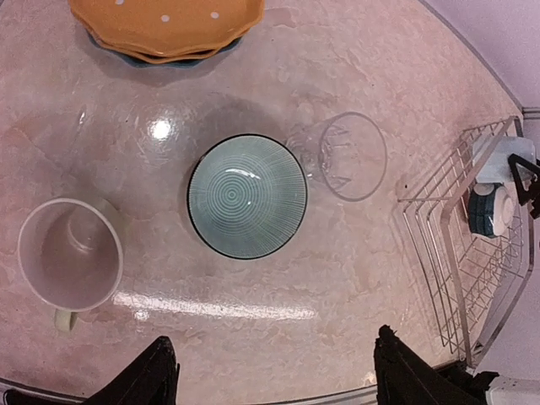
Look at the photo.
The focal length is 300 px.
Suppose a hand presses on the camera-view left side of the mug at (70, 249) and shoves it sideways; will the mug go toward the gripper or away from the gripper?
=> Toward the gripper
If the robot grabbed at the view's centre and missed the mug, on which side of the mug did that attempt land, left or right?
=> Right
